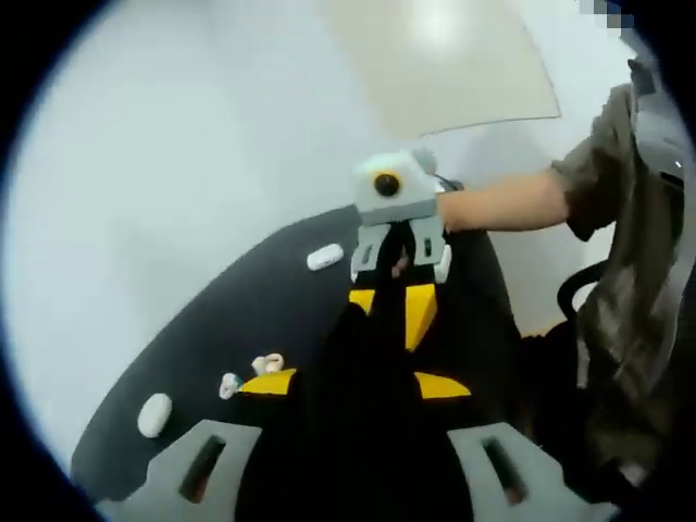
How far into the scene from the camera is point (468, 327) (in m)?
0.153

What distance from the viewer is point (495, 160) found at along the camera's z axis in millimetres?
528

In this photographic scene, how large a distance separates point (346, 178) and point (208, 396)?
0.690 meters

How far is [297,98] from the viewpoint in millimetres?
587

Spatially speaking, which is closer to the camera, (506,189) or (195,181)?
(506,189)

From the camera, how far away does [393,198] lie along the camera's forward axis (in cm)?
20.4

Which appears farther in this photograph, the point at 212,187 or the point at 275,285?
the point at 212,187

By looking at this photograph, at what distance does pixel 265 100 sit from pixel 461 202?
2.474 feet

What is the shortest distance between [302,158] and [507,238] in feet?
2.349

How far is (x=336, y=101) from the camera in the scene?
22.45 inches

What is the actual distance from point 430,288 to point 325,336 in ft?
0.350

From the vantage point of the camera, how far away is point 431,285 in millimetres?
159

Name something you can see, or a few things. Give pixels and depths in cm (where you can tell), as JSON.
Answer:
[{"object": "olive sleeve", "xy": [598, 163]}, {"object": "white oval charging case", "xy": [324, 257], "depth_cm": 34.7}, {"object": "bare forearm", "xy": [505, 203], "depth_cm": 24.1}]

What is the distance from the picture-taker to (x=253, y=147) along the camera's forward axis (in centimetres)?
72.2

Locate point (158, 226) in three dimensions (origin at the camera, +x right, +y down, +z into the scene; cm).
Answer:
(-53.8, -11.0, 45.2)

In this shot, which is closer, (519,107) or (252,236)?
(519,107)

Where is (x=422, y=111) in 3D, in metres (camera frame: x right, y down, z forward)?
(0.192, -0.439, 0.523)

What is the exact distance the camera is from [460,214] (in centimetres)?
26.9
